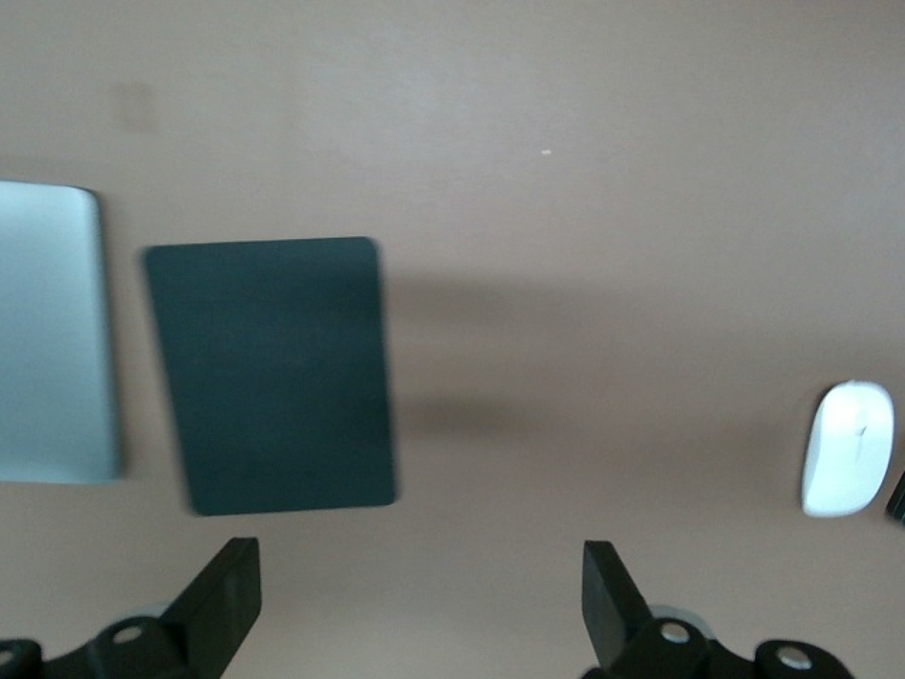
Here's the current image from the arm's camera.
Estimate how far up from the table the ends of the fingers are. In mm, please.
241 millimetres

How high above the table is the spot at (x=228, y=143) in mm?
0 millimetres

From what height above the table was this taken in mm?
381 millimetres

